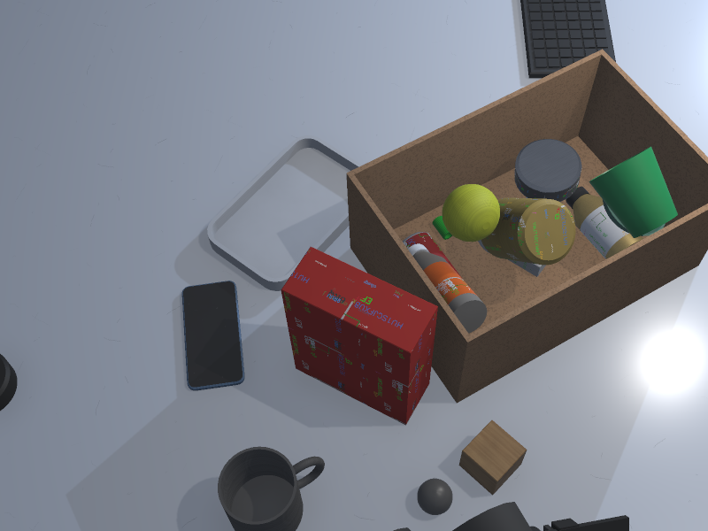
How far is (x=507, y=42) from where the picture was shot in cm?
145.0

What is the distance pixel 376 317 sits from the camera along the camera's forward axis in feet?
3.234

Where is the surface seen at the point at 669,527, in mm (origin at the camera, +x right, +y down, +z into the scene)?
(358, 297, 1070)

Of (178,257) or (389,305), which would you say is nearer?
(389,305)

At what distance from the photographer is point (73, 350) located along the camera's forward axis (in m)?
1.202

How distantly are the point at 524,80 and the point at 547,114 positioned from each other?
17.4cm

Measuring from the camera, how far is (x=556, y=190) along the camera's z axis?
1.208 meters

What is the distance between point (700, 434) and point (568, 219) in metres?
0.301

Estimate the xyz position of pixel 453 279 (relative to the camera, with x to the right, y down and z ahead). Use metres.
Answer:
(0.116, 0.016, 1.097)

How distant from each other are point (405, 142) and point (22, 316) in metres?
0.576

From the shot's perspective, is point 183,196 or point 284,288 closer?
point 284,288

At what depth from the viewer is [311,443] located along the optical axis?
1131 millimetres

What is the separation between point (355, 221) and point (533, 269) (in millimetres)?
243

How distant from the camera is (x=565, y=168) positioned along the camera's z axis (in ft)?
4.000

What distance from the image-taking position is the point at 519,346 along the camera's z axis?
111.0 centimetres

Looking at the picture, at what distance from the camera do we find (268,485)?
1102 mm

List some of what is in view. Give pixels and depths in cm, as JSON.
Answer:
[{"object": "cup", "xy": [636, 193], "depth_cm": 110.1}, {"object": "bottle", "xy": [451, 288], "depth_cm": 108.4}]

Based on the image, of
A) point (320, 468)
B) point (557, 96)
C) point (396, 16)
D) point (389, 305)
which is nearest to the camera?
point (389, 305)
